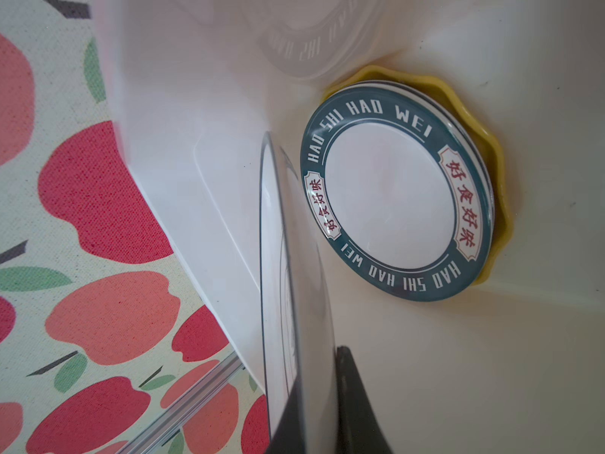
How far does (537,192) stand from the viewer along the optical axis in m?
0.152

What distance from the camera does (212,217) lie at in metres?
0.261

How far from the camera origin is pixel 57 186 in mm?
270

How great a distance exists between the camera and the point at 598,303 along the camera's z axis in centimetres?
15.2

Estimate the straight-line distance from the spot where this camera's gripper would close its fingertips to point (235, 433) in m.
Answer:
0.657

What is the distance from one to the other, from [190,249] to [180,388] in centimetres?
49.6

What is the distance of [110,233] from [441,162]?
0.364 meters

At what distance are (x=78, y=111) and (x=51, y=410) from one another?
0.409 m

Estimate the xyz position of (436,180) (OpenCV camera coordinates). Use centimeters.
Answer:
(9.6, -3.1, 17.1)

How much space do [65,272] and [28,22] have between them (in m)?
0.232

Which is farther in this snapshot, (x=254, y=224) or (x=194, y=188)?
(x=254, y=224)

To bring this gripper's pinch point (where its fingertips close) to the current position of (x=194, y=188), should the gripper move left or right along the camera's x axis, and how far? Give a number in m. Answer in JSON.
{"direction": "left", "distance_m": 0.107}

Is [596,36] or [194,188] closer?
[596,36]

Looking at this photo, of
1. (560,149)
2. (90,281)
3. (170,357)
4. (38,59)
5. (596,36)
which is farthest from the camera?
(170,357)

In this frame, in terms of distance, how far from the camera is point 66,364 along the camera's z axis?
386mm

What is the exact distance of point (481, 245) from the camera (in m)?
0.160

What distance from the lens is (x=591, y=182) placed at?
0.129 metres

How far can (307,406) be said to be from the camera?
6.7 centimetres

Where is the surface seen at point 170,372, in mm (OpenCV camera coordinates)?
(-263, 275, 553)

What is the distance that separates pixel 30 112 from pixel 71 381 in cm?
35.8

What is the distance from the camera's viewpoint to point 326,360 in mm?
81

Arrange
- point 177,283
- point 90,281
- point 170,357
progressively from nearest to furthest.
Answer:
point 90,281, point 177,283, point 170,357

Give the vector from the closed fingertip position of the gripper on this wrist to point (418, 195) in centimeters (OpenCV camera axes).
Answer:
(8.3, -7.0, 9.4)

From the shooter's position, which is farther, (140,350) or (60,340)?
(140,350)

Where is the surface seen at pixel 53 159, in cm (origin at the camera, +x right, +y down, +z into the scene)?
(-22.8, -6.0, 25.6)

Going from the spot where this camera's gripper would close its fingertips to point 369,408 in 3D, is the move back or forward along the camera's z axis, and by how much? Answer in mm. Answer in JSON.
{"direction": "back", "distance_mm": 30}
